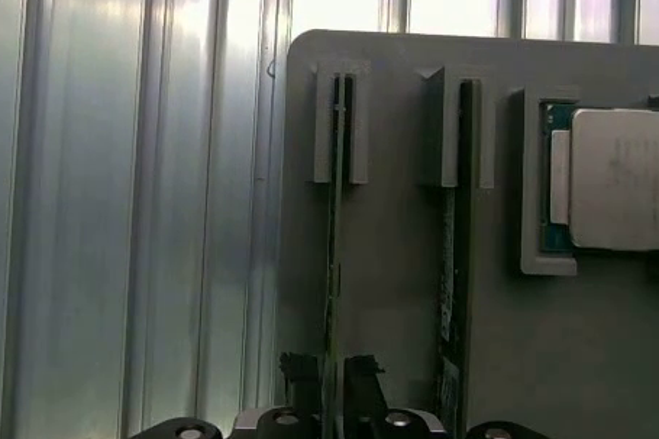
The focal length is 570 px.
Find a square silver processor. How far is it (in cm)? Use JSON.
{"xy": [630, 186], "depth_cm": 17.2}
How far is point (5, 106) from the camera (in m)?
0.189
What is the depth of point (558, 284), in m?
0.183
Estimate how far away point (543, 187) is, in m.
0.175
